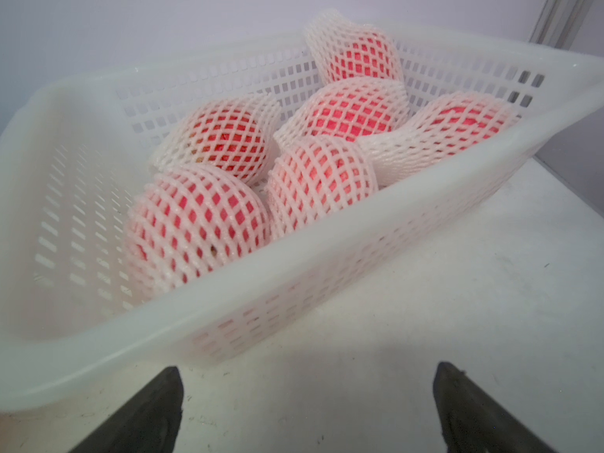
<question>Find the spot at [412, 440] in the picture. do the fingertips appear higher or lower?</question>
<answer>Higher.</answer>
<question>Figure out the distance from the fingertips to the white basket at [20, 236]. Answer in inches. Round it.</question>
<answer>5 inches.</answer>
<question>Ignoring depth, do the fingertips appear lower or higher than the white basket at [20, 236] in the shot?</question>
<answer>Lower.</answer>
